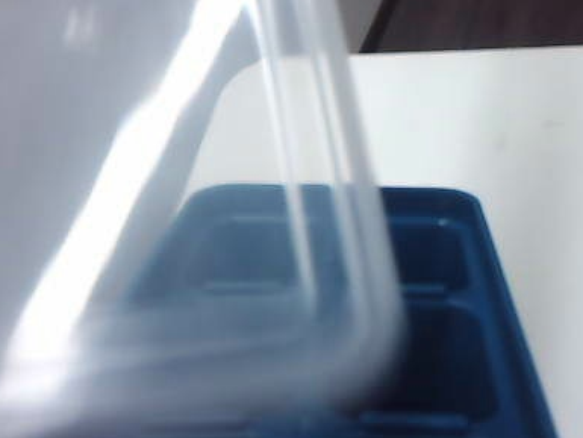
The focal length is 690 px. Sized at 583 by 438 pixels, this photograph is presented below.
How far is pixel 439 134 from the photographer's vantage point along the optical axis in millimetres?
512

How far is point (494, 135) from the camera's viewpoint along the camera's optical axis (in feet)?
1.62

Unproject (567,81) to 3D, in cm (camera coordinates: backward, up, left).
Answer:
(-49.8, 10.4, -20.7)

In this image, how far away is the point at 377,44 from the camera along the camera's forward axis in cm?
174.7

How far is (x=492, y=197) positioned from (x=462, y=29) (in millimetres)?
1336

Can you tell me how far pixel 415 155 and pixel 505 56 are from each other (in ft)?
0.39

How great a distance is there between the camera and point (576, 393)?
1.173 ft

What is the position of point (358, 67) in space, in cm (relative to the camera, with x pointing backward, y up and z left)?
(-59.5, 13.2, -5.8)

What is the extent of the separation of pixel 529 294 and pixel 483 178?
10.2 centimetres

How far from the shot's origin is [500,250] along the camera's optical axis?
1.413 ft

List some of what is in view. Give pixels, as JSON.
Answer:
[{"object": "ice cube tray", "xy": [435, 372]}, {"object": "lid", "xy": [102, 114]}]

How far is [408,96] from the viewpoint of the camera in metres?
0.55

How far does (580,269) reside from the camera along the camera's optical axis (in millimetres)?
401

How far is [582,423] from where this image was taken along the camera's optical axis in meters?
0.35

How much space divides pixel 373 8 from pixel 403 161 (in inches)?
50.49
